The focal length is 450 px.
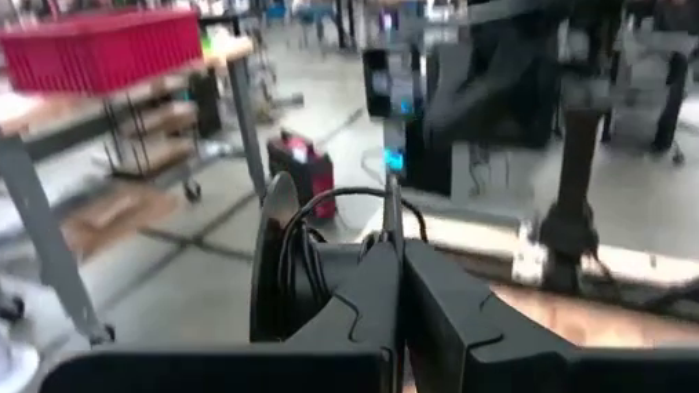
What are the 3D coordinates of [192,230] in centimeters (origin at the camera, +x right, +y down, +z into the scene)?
(-88.0, 19.2, 253.0)

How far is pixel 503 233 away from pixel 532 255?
4.37 inches

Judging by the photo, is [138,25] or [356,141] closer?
[138,25]

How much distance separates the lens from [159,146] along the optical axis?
2410 mm

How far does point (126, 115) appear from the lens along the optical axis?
2241 mm

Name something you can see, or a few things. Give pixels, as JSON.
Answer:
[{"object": "spool", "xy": [277, 262]}]

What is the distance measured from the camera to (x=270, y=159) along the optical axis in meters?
2.66

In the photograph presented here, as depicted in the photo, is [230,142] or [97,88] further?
[230,142]

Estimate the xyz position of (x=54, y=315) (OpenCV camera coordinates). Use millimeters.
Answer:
(-1298, 521, 1995)

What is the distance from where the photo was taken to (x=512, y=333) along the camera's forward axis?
0.202ft

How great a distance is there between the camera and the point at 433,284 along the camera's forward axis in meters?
0.08

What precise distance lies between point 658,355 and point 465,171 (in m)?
2.55

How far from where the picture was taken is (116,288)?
2.13 meters

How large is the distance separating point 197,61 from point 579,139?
4.977 ft

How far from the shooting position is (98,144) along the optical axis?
2.31m

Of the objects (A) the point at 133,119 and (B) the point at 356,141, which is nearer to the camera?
(A) the point at 133,119

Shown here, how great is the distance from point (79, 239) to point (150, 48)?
2.560ft

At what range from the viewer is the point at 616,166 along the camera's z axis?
2848 mm
